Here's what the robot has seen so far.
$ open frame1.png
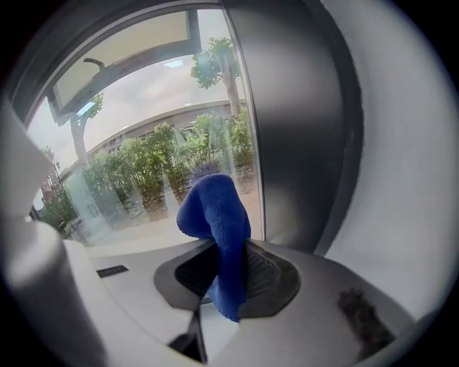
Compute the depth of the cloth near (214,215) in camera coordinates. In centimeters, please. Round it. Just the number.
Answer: 9
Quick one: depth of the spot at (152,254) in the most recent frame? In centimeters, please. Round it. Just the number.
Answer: 6
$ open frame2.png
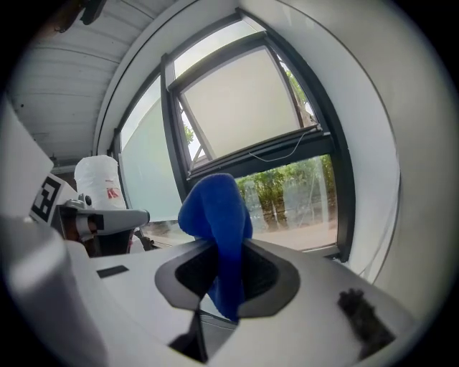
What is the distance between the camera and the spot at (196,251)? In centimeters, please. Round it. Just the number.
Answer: 7
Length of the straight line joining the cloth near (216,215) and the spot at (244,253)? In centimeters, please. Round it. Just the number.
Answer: 4
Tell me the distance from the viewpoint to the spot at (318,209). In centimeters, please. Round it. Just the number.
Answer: 55
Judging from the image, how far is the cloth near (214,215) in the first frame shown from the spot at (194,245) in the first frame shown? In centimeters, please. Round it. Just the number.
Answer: 3
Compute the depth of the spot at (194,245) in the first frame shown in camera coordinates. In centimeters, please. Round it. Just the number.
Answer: 8
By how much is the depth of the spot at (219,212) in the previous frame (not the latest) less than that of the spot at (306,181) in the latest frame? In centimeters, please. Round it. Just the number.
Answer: 46
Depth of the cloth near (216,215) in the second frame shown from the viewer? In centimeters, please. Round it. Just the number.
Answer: 9
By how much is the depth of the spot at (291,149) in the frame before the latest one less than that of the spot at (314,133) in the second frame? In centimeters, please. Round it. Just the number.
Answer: 28
